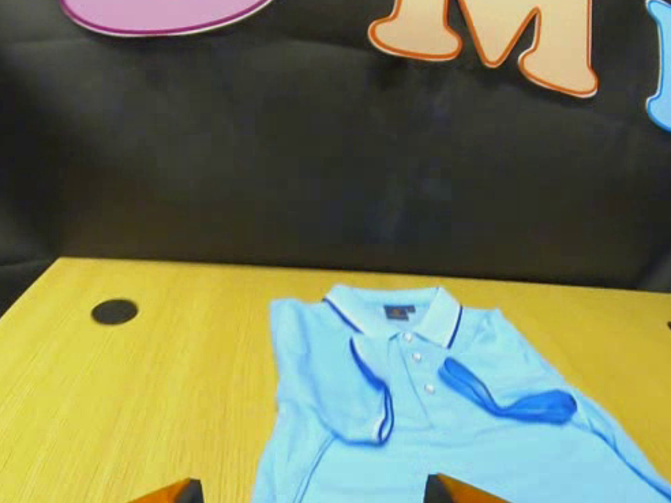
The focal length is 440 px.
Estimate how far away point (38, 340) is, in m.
0.37
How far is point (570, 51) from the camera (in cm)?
39.5
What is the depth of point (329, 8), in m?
0.37
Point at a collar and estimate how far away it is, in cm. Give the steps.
Location: (359, 303)
Opposite edges: (325, 300), (461, 319)
Span in the image = sqrt((461 - 325)^2 + (319 - 300)^2) = 137 px
Real span: about 15.1 cm
Distance from the camera = focal length * real span / span in the image = 440 * 15.1 / 137 = 48.5 cm
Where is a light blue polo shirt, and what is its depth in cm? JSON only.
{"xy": [499, 419], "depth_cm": 33.4}
